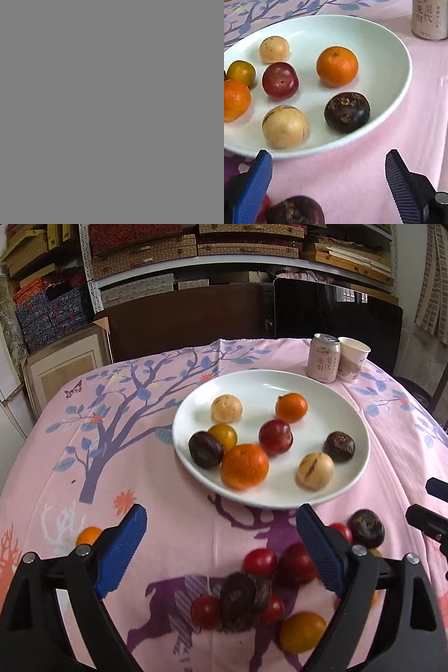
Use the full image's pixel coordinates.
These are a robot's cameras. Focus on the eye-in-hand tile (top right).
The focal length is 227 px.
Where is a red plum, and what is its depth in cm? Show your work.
Position in the image: (280, 80)
Endpoints: (273, 63), (286, 99)
Apparent size = √((286 - 273)² + (99 - 63)²) = 38 px
Actual size ≈ 4.1 cm
Depth = focal length × actual size / apparent size = 227 × 4.1 / 38 = 24.5 cm
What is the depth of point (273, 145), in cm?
19.0
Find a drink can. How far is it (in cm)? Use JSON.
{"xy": [431, 8], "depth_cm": 28.2}
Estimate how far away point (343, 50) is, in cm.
24.7
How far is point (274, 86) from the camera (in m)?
0.23
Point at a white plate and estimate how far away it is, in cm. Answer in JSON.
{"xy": [394, 51], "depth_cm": 25.9}
